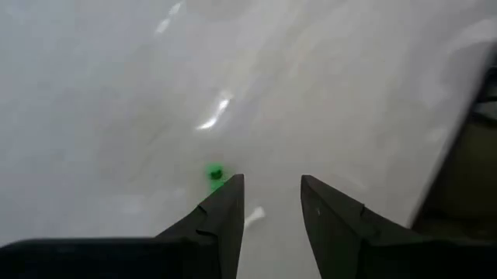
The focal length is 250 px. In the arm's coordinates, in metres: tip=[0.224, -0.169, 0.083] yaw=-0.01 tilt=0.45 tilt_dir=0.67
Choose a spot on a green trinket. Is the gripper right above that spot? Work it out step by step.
Green trinket: pixel (213, 173)
Going straight down, the gripper lands at: (224, 160)
Offset right in the picture ≈ -0.009 m
Offset up in the picture ≈ -0.010 m
Picture right, in the arm's axes = (cos(yaw), sin(yaw)) = (cos(-0.01), sin(-0.01)) = (1.000, -0.010)
Picture up, in the arm's axes = (-sin(yaw), cos(yaw)) = (0.010, 1.000)
Move = offset right × picture right + offset up × picture up = -0.009 × (1.000, -0.010) + (-0.010) × (0.010, 1.000) = (-0.009, -0.010) m
New position = tip + move = (0.224, -0.169) + (-0.009, -0.010) = (0.215, -0.179) m
Distance to move = √((-0.009)² + (-0.010)²) = 0.013 m
Lined up (within 0.02 m)? 0.013 < 0.02, so yes
